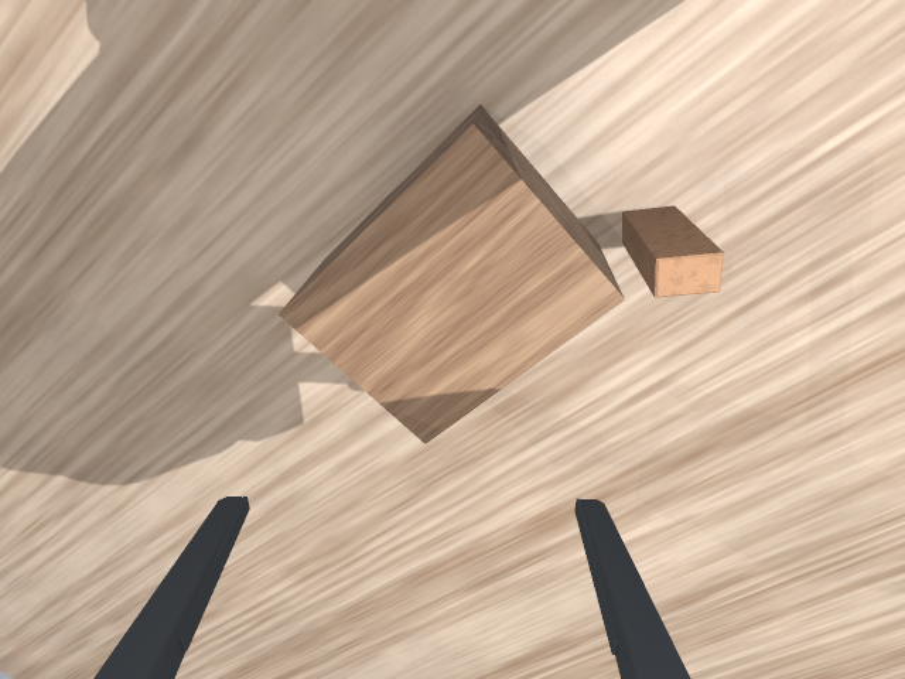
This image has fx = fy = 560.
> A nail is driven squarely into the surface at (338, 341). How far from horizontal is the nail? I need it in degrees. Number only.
90
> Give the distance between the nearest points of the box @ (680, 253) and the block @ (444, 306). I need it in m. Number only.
0.010
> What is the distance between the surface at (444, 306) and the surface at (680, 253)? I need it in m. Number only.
0.082
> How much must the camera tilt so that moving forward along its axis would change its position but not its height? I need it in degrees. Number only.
62
